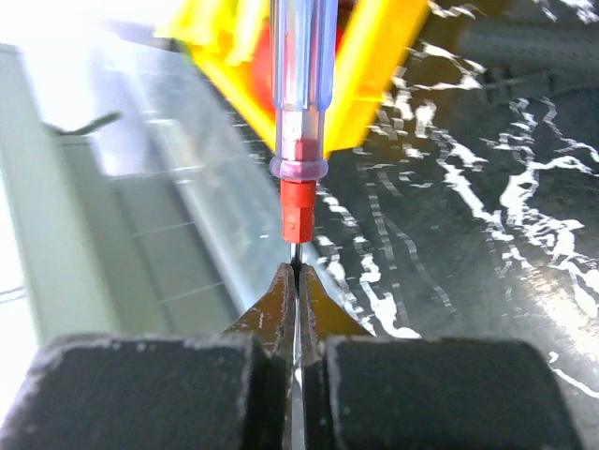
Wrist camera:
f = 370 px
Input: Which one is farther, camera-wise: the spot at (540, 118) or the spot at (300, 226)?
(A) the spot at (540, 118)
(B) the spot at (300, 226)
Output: A
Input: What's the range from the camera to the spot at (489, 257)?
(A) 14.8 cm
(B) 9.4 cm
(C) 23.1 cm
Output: C
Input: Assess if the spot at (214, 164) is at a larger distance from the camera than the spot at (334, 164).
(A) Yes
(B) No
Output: A
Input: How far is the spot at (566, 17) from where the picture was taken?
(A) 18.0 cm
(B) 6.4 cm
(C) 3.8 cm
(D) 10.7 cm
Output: A
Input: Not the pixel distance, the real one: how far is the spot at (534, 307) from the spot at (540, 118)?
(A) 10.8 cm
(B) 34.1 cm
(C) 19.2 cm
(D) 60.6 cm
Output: A
